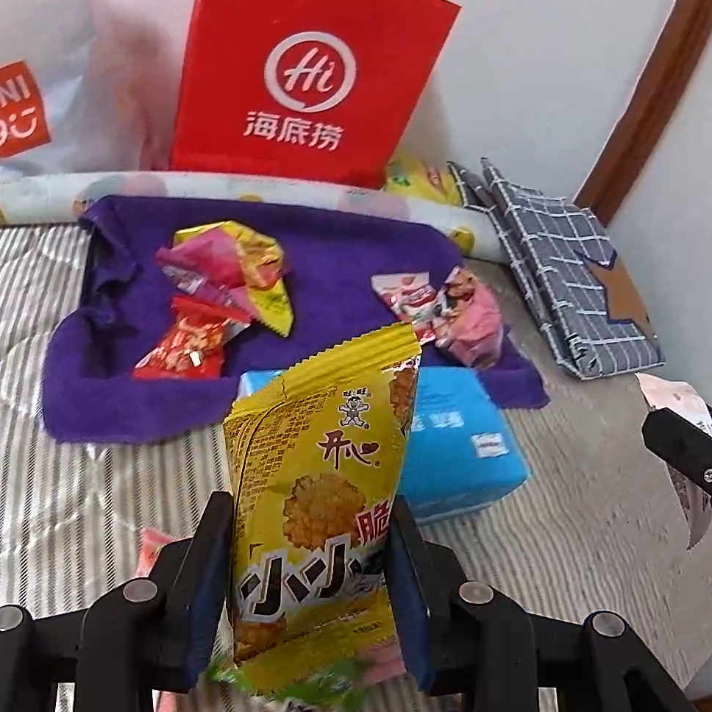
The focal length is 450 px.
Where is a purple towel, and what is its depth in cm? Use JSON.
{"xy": [93, 399], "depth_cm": 22.4}
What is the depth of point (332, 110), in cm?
38.0
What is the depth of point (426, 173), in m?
0.533
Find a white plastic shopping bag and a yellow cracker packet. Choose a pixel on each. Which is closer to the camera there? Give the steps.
White plastic shopping bag: at (3, 68), depth ≈ 22.6 cm
Yellow cracker packet: at (318, 443), depth ≈ 9.7 cm
Comparison: 9.7 < 22.6
Closer: yellow cracker packet
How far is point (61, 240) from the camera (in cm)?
34.0
